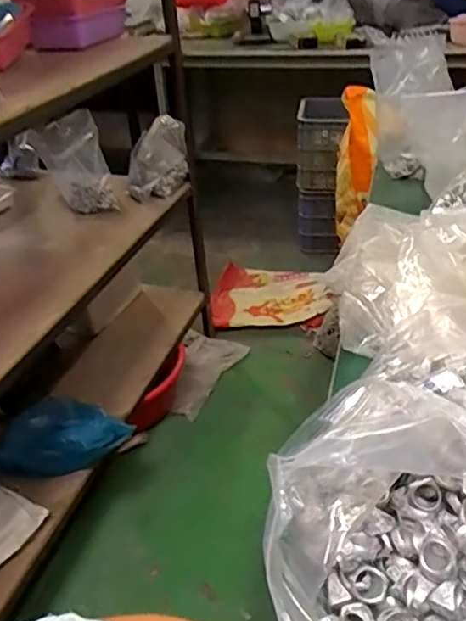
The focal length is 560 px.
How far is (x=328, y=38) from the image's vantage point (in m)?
2.164

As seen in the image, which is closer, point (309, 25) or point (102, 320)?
point (102, 320)

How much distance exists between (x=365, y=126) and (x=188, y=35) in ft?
3.874

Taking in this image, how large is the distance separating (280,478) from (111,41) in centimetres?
126.1

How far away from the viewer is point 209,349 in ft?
6.084

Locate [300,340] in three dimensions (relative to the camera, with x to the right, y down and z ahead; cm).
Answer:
(22.7, 10.2, 189.7)

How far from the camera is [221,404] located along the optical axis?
169.9 cm

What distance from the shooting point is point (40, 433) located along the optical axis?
122.5 cm

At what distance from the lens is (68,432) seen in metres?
1.231

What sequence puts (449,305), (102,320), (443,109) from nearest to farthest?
(449,305), (443,109), (102,320)

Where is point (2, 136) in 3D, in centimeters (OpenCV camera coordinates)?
(-36.3, -27.4, 89.9)

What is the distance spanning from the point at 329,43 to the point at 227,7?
451 millimetres

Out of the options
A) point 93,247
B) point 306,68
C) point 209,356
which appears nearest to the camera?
point 93,247

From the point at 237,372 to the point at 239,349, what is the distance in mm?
98

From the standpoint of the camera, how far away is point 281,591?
40.0 centimetres

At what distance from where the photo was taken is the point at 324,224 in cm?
232.6

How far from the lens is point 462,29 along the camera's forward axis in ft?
6.849

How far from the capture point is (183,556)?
1386 mm

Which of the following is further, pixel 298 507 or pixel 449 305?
pixel 449 305

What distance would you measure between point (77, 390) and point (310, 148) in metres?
1.238

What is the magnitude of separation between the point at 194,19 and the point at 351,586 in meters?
2.350

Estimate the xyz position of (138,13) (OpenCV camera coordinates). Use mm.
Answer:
(-416, -1311, 2523)

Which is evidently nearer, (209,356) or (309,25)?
(209,356)
